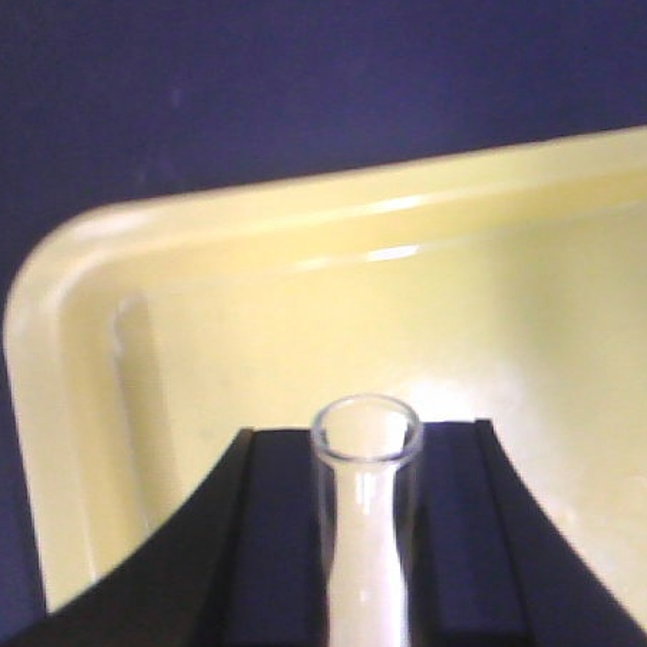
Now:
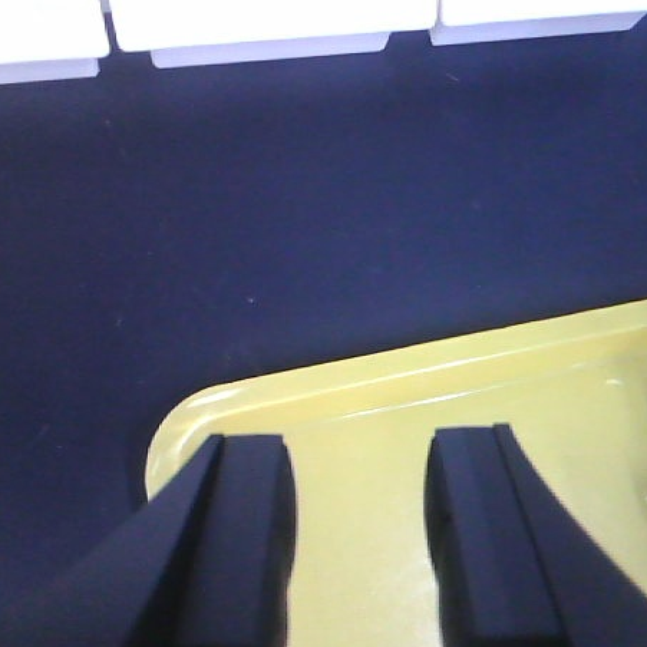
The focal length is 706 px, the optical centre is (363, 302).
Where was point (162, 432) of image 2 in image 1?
[33, 273]
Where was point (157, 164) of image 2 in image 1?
out of view
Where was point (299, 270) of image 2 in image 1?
[242, 53]
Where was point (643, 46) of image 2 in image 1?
out of view
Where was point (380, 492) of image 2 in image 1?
[352, 365]
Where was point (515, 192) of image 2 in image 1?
out of view
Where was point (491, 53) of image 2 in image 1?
out of view
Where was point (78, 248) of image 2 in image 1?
out of view
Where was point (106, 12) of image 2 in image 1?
out of view
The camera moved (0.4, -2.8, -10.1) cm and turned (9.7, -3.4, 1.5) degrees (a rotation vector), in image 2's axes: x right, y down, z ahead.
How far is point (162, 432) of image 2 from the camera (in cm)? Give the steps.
Match in image 1: (33, 273)
Lens distortion: small
Corrected for the turn = (33, 273) rotated by (-9.7, 3.4, -1.5) degrees = (81, 400)
Shift in x = 81 - 162 = -81 px
Pixels from centre = 81 - 363 = -282 px
Depth = (focal length * move right - pixels from centre * move ahead) / shift = (706 * 0.4 - (-282) * (-10.1)) / (-81) = (282.4 - 2848.2) / (-81) = -2565.8 / (-81) = 31.7 cm
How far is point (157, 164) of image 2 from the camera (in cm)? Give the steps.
Match in image 1: out of view, so can't triangulate
Estimated depth ~ 37.9 cm
